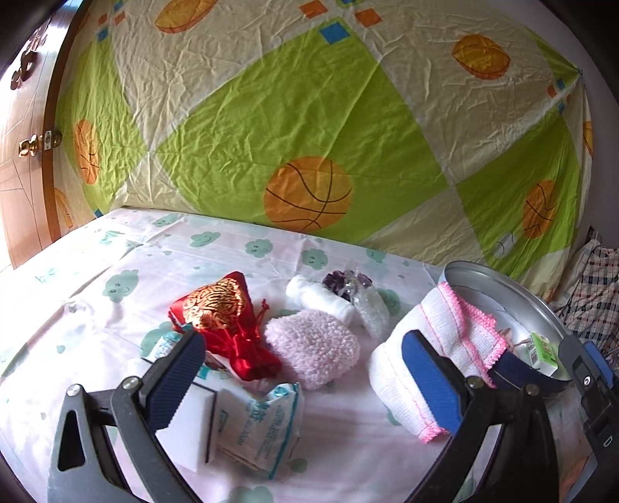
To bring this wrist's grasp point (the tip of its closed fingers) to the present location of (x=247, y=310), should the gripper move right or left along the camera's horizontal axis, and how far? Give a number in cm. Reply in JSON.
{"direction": "left", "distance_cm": 4.8}

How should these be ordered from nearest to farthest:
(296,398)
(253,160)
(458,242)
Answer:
(296,398), (253,160), (458,242)

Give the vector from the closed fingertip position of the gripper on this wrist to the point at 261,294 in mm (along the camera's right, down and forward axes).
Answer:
(-47, 0, 141)

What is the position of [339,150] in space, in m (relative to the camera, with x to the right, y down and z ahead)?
(0.058, -0.179, 0.337)

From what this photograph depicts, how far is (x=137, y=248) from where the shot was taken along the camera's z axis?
303 mm

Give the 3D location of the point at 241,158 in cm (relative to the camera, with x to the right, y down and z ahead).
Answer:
(-10.1, -17.6, 35.6)

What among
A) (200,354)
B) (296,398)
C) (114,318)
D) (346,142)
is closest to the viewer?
(200,354)

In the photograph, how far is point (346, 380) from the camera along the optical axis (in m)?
0.185

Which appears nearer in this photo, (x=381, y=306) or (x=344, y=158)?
(x=381, y=306)

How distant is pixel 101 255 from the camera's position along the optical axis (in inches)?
10.45

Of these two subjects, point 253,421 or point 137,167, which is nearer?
point 253,421

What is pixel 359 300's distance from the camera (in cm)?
23.0

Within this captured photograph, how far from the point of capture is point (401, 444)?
5.16 inches

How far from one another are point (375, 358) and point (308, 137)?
31.9cm

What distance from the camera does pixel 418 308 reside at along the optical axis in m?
0.187

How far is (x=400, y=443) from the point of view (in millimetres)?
132

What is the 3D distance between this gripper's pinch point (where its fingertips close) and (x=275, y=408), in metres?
0.054

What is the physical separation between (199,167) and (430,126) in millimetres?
404

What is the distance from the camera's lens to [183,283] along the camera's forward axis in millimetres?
259

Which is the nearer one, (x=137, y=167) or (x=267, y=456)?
(x=267, y=456)

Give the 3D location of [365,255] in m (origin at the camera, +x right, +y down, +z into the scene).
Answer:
(0.114, -0.016, 0.417)

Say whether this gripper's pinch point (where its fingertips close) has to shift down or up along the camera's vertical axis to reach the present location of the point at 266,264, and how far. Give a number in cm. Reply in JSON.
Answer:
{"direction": "up", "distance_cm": 3.5}

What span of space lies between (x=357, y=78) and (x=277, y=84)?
0.124 metres

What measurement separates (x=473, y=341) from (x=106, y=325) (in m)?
0.347

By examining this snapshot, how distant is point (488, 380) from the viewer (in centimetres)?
13.6

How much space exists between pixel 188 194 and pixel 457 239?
21.65 inches

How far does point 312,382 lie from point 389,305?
0.588 feet
